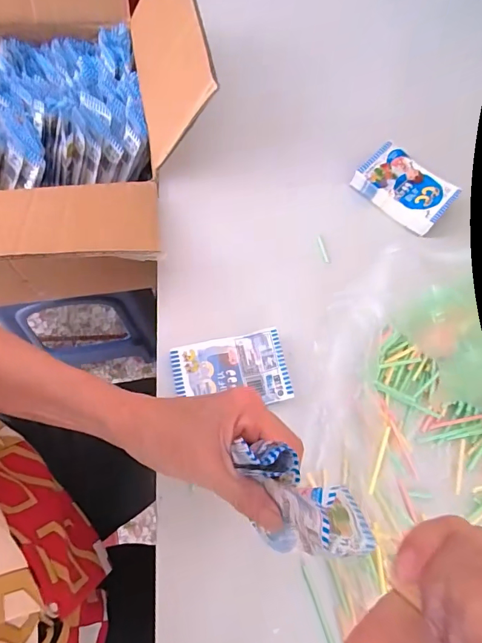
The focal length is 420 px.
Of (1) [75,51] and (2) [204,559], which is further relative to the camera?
(1) [75,51]

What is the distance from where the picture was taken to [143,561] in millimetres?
531

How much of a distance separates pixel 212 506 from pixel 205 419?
0.425 feet

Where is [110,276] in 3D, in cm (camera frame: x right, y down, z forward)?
(-19.9, -6.9, 63.6)

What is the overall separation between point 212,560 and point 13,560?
0.165 m

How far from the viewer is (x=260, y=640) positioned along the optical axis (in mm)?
331

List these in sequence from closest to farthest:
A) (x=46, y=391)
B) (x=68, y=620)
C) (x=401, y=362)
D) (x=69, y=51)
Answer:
(x=46, y=391) → (x=68, y=620) → (x=401, y=362) → (x=69, y=51)

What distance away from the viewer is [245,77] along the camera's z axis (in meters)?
1.072

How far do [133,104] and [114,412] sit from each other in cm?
38.9

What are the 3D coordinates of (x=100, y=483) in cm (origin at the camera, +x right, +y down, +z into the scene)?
(-18.2, 20.9, 53.9)

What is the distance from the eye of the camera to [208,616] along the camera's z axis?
0.340 metres

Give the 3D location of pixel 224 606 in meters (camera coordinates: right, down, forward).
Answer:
(-0.014, 0.234, 0.342)

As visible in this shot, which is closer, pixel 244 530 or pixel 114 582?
pixel 244 530

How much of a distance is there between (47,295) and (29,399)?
40.2 cm

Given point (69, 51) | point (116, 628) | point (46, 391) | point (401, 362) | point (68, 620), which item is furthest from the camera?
point (69, 51)

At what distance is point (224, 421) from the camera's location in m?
0.260

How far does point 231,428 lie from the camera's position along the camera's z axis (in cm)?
25.9

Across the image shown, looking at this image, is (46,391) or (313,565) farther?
(313,565)

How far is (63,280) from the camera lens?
61.6cm

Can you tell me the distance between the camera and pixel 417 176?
48.6cm

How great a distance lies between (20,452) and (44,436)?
11.8cm

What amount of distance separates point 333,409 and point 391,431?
62 millimetres

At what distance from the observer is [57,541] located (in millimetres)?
348
